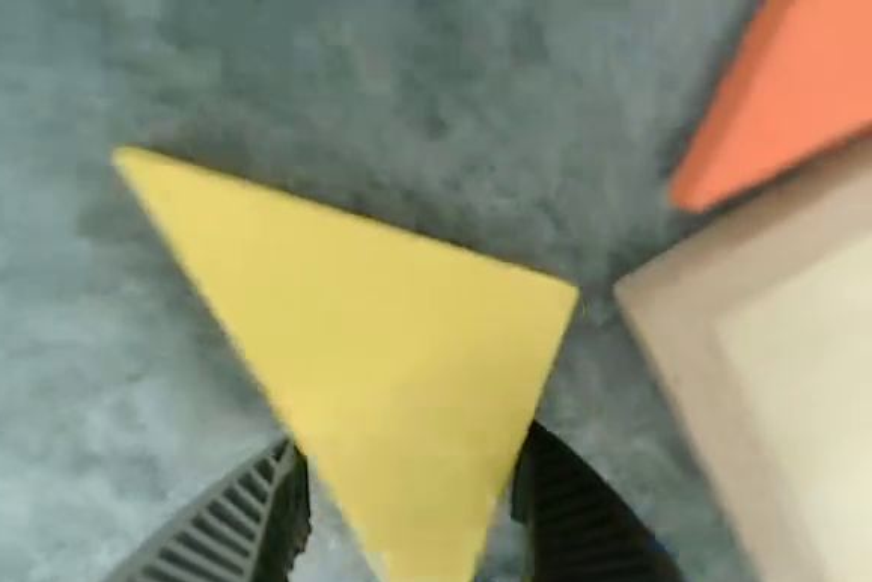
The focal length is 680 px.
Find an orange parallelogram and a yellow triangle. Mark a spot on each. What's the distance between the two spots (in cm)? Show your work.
Orange parallelogram: pixel (797, 86), depth ≈ 10.2 cm
Yellow triangle: pixel (360, 352), depth ≈ 11.3 cm
Gap in the image plane ≈ 7.7 cm
Depth gap = 11.3 − 10.2 = 1.1 cm
Total distance = √(gap in the image plane² + depth gap²) = √(7.7² + 1.1²) = 7.8 cm
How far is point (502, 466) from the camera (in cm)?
12.3
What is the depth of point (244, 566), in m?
0.09
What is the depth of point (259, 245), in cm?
10.5
